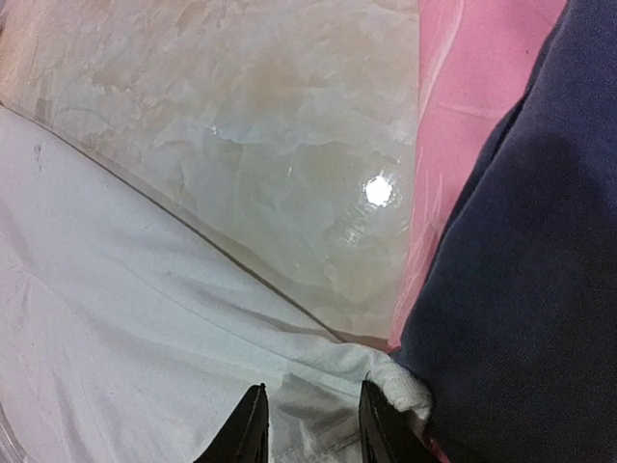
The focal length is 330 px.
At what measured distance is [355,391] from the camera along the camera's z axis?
9.8 cm

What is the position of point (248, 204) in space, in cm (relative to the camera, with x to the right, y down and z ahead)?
(-2.2, -1.0, 11.8)

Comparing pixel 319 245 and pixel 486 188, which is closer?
pixel 486 188

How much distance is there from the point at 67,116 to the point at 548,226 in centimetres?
25.7

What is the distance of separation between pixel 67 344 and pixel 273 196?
16.6cm

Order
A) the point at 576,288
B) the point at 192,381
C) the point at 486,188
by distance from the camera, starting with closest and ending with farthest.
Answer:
the point at 576,288 → the point at 486,188 → the point at 192,381

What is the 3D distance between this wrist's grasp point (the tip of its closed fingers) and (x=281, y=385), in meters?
0.019

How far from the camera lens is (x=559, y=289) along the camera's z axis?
0.200 ft

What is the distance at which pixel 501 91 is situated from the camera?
0.274 feet

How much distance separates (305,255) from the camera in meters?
0.110

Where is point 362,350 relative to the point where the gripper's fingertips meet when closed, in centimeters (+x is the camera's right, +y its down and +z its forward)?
(1.5, -1.5, 0.6)

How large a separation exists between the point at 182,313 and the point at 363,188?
87 mm

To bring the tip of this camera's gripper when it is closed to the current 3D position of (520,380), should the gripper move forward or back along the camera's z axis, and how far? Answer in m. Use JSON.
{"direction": "back", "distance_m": 0.030}

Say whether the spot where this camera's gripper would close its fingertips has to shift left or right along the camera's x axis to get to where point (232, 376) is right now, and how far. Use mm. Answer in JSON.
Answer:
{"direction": "left", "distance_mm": 31}

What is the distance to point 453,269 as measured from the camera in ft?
0.271

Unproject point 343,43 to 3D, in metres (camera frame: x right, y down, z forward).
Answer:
(0.012, -0.067, 0.105)

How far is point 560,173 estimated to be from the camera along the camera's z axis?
0.209 ft

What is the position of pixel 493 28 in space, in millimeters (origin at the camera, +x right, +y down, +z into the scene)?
(61, -67, 83)

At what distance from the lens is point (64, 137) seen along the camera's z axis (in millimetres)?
171

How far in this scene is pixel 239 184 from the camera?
0.391ft

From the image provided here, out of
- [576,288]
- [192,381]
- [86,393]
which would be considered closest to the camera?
[576,288]

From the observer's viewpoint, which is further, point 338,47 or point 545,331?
point 338,47

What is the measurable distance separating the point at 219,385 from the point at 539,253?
120mm

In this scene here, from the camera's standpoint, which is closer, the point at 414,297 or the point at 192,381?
the point at 414,297

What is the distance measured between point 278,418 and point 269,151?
3.80 inches

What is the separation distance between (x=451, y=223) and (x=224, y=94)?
98 mm

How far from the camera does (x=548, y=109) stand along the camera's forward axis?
2.63 inches
